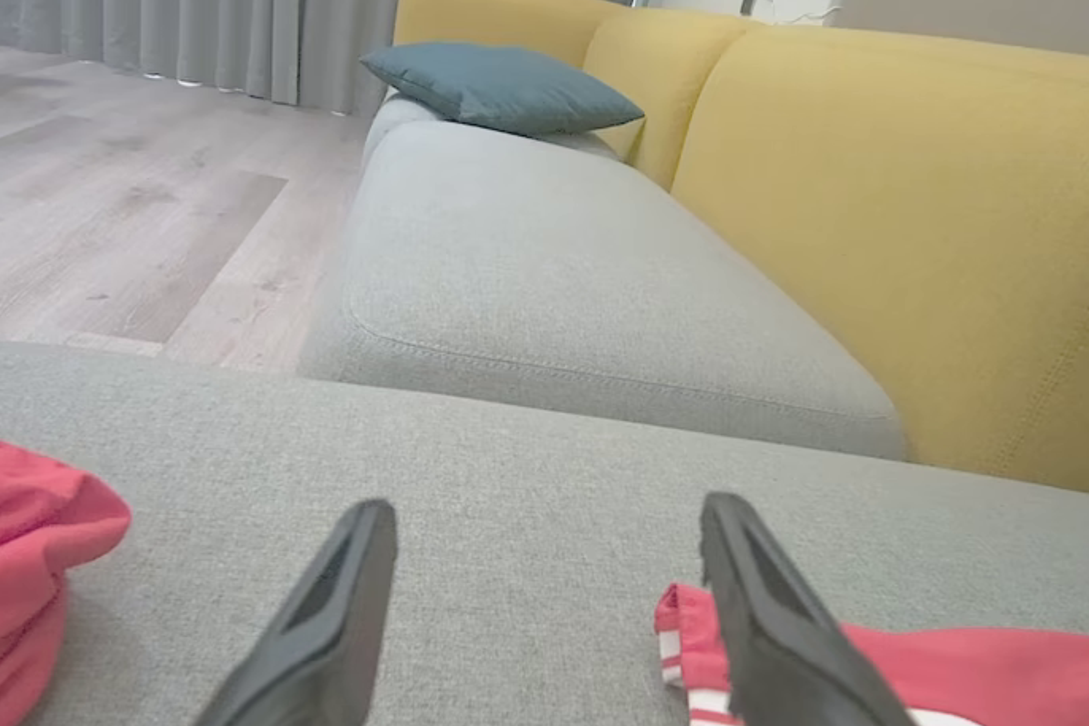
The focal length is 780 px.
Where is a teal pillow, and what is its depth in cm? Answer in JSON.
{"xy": [504, 88], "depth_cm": 158.8}
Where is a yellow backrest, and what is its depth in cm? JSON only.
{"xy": [1032, 215], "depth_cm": 67.8}
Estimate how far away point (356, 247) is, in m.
0.779
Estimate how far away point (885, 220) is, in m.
0.883
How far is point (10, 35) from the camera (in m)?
3.093
